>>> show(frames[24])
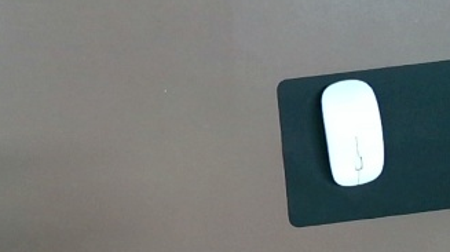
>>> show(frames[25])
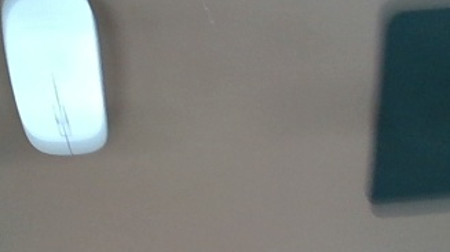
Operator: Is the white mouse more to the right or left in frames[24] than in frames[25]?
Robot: right
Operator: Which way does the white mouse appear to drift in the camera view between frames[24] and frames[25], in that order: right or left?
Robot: left
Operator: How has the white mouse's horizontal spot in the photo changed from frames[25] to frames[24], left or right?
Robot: right
